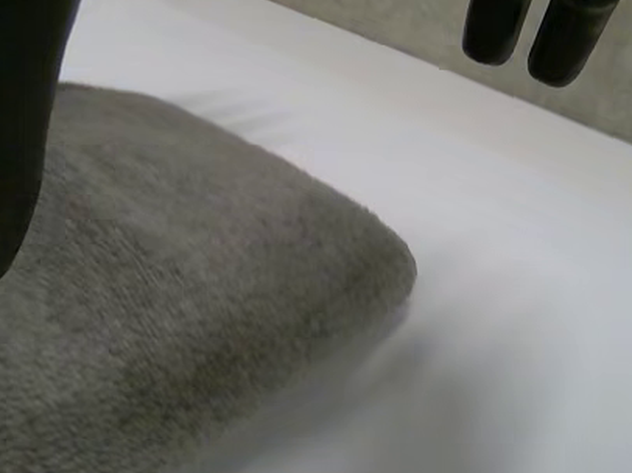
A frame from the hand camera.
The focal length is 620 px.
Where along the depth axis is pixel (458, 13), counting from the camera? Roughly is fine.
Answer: It's roughly 64 centimetres from the lens.
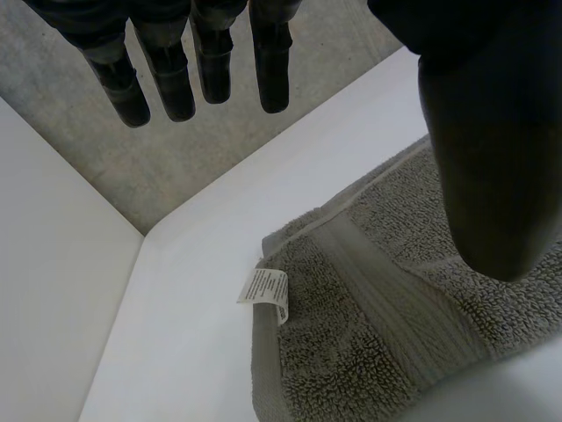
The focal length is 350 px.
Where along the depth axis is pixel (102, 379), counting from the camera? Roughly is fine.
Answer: It's roughly 36 centimetres from the lens.
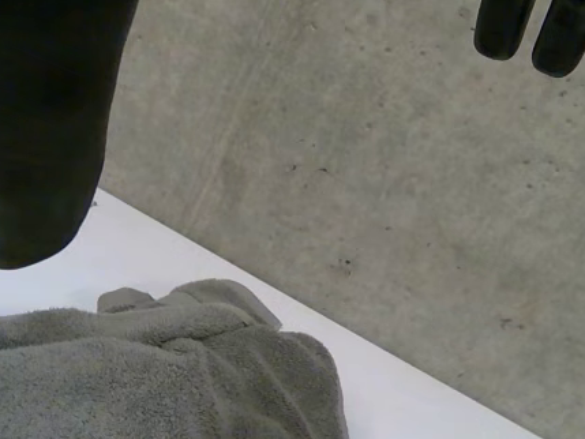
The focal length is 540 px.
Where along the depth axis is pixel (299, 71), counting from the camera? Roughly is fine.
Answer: It's roughly 64 centimetres from the lens.
